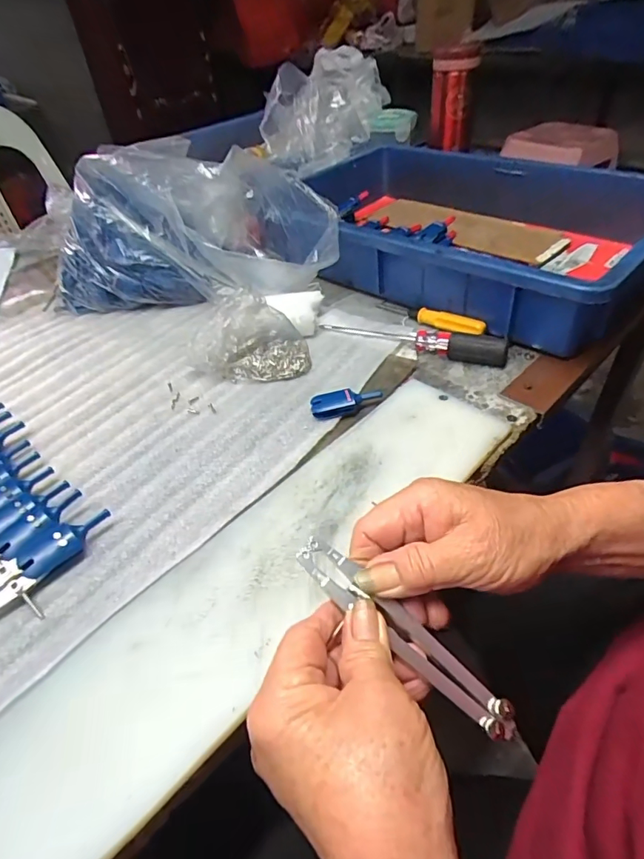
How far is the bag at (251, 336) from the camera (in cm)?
42.5
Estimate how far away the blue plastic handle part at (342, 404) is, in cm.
38.7
